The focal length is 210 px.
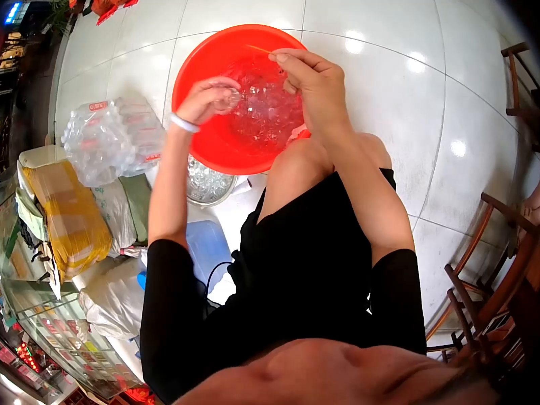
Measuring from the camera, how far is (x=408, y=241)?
26.0cm

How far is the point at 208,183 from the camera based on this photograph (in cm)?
77.7

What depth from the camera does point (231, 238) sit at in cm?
89.0

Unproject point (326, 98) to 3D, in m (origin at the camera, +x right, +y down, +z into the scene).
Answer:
(0.060, -0.106, 0.189)

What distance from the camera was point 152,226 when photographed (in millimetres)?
315

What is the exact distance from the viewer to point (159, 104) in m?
0.81

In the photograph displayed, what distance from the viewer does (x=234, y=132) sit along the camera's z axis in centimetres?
61.2

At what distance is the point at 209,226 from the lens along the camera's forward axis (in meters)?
0.86

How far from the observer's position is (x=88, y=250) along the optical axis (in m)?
0.53

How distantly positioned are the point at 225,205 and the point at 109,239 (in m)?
0.53

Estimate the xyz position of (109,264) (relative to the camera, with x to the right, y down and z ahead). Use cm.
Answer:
(-76.8, 30.7, 74.5)

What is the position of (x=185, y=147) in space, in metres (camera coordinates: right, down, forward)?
(-0.146, -0.097, 0.331)

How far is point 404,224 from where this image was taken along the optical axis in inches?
10.14
